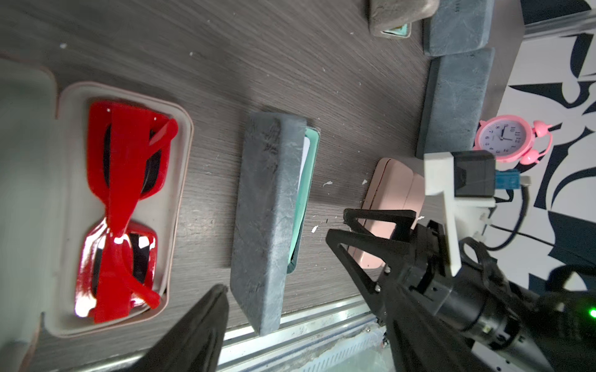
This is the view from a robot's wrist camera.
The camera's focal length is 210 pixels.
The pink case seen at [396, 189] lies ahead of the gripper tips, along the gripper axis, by 21.4 cm.
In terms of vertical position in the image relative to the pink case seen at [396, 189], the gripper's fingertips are further down.
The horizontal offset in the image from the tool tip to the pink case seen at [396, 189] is 14.4 cm to the right.
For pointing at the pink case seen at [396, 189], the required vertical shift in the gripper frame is down.
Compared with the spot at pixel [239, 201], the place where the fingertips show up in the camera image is lower.
